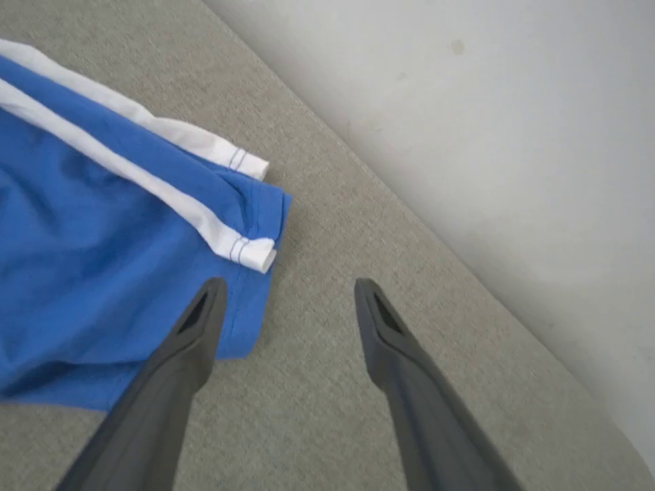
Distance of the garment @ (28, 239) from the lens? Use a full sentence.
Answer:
From the viewpoint of this photo, the garment @ (28, 239) is 14.2 centimetres away.
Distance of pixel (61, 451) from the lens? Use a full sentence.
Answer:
From the viewpoint of this photo, pixel (61, 451) is 14.1 centimetres away.
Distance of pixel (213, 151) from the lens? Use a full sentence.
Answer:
From the viewpoint of this photo, pixel (213, 151) is 20.7 centimetres away.
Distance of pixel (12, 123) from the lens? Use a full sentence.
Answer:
From the viewpoint of this photo, pixel (12, 123) is 15.4 centimetres away.
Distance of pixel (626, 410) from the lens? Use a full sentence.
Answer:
From the viewpoint of this photo, pixel (626, 410) is 39.3 centimetres away.
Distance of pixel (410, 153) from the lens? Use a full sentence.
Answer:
From the viewpoint of this photo, pixel (410, 153) is 33.2 centimetres away.
